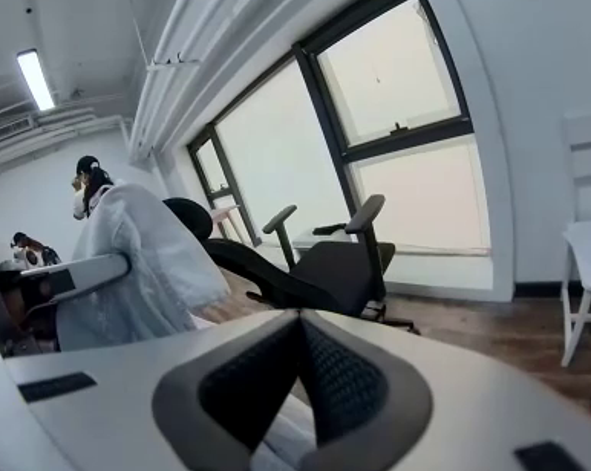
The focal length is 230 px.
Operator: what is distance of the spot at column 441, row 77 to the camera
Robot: 91.7 centimeters.
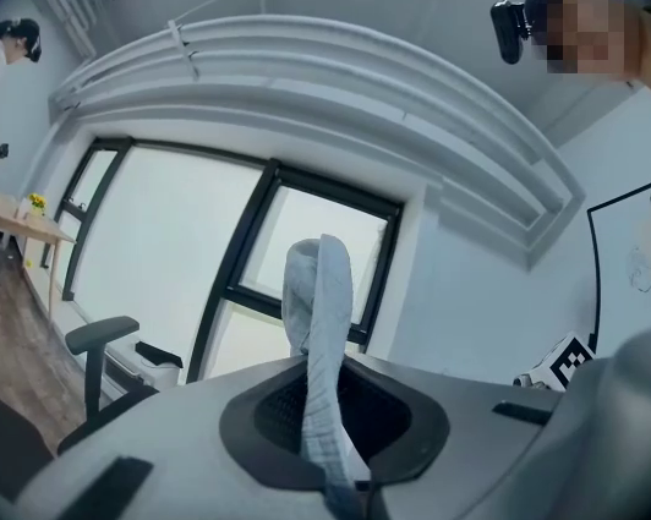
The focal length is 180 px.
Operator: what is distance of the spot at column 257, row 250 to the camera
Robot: 110.2 centimeters.
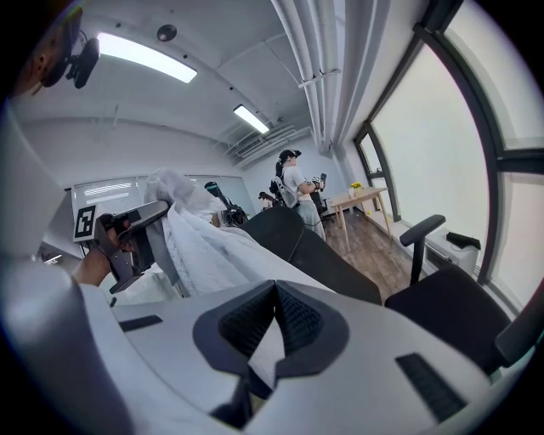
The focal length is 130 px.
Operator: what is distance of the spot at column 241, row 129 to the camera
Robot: 307.8 centimeters.
